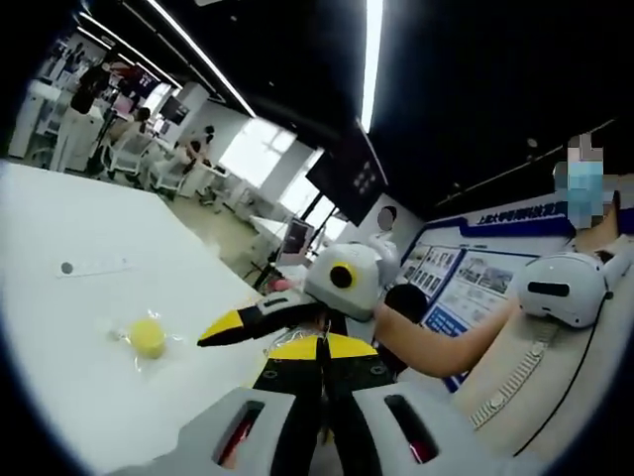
Q1. Give me the range from the camera to the point at (181, 193). Measure in feet. Format: JSON
A1. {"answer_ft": 11.3}

Q2. Which of the point at (317, 147) and the point at (434, 362) is at the front, depth-wise? Format: JSON
A2. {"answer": "point at (434, 362)"}

Q3. Estimate, in the real 3D scene, the distance from the point at (434, 362) to the point at (461, 245). Measure in feet. Format: JSON
A3. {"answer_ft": 8.8}

Q4. Give the 3D distance separating the point at (463, 243) and the point at (455, 270). Measure in feet. Format: JSON
A4. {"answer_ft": 1.4}

Q5. Compute the depth of the point at (455, 270) in camera coordinates. Measure in feet. Format: JSON
A5. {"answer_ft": 7.1}

Q6. Quick one: the point at (235, 107) or the point at (463, 243), which is farther out from the camera? Format: JSON
A6. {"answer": "point at (235, 107)"}

